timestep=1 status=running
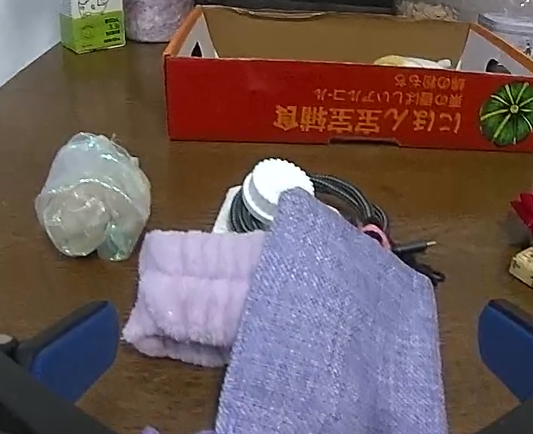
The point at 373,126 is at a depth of 44.8 centimeters.
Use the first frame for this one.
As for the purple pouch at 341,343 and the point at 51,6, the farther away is the point at 51,6.
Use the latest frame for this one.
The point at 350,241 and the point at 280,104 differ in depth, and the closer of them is the point at 350,241.
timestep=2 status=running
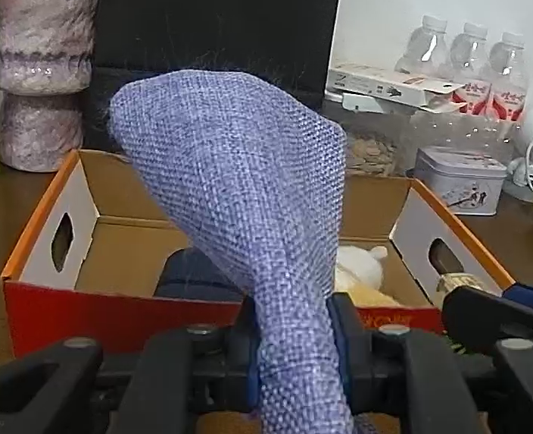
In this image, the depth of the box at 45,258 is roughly 36.5 centimeters.
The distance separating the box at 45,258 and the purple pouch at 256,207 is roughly 27.6 centimeters.
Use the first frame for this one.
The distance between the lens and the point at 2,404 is 7.7 centimeters.
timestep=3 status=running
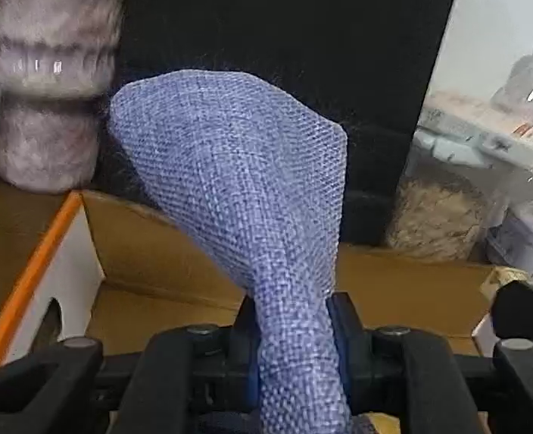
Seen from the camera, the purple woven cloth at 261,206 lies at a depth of 13.5 centimeters.
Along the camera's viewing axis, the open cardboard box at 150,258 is 38.9 centimeters out.
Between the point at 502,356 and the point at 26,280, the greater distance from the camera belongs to the point at 26,280.
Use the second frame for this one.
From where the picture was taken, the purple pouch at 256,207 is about 13.4 centimeters away.
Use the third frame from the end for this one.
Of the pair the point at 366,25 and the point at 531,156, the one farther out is the point at 366,25.
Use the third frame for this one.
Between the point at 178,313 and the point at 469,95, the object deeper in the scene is the point at 469,95.
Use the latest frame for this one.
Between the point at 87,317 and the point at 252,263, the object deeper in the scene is the point at 87,317.
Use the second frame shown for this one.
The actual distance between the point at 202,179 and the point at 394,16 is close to 63.9 centimeters.
